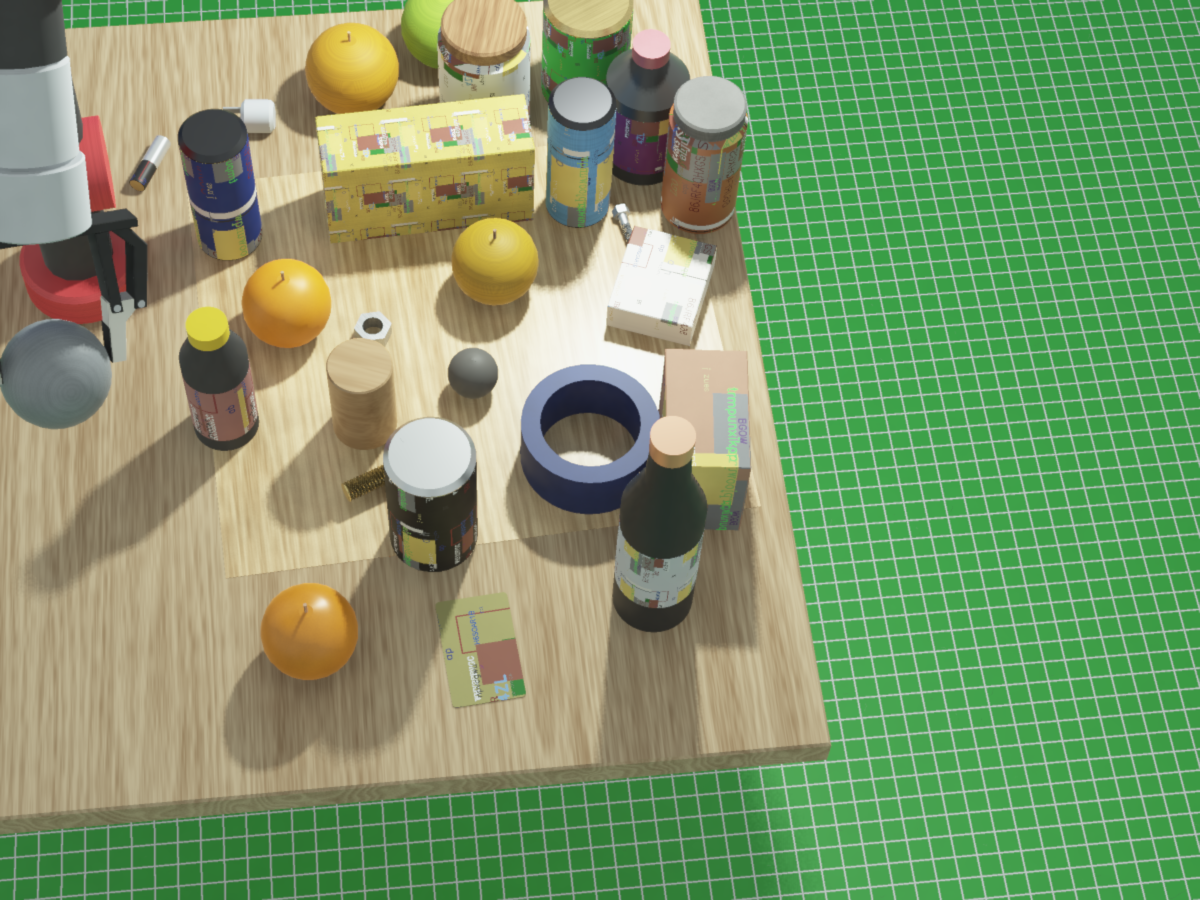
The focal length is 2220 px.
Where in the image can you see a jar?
(483, 51)

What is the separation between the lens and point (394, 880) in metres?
2.268

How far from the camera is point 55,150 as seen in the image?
126.3 cm

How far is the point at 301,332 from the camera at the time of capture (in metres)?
1.710

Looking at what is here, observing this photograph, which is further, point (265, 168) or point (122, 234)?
point (265, 168)

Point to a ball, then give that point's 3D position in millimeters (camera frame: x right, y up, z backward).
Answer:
[473, 373], at (-97, 59, -1699)

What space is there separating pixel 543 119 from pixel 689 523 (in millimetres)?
504

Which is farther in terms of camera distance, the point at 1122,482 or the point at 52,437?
the point at 1122,482

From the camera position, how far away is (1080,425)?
2.583 metres

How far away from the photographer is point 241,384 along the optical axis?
163.5cm

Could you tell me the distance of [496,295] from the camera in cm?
173.9

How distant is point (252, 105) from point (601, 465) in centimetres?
45.5

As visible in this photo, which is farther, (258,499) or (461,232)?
(461,232)

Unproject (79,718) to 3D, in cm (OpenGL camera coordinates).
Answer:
(-37.1, -19.1, -158.0)

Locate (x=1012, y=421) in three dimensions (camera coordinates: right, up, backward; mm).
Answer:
(481, 33, -2582)

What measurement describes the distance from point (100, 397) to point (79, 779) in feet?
1.151

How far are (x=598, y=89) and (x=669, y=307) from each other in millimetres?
179

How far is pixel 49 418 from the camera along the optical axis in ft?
4.339

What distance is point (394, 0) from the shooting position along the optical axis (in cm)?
287.6
